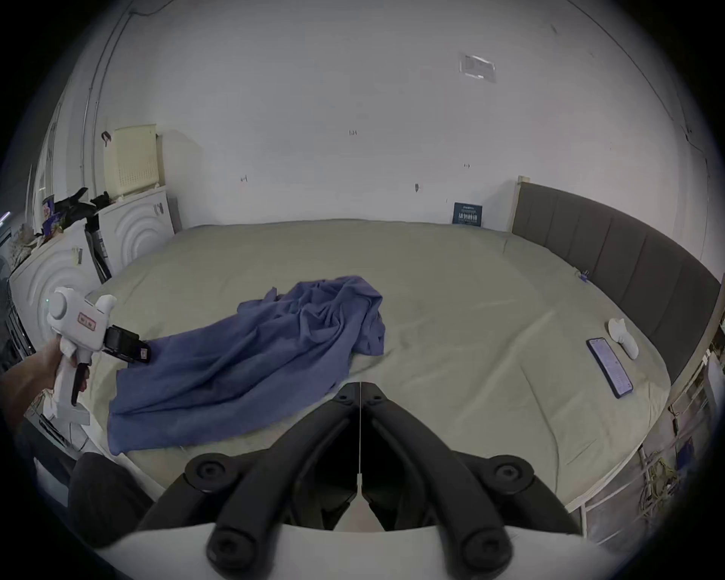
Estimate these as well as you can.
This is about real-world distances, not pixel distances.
how far point (192, 203) from point (510, 365)
69.0 in
Tell me the distance from the camera to point (425, 119).
32.6 in
Which lies at the greater depth: point (386, 330) or point (400, 189)?
point (400, 189)
Is point (534, 305) farther from the camera than point (510, 365), or is it the other way around?
point (534, 305)
What's the camera's distance to point (192, 203)?
42.4 in
What's the camera depth reading for point (529, 203)?
32.1 in
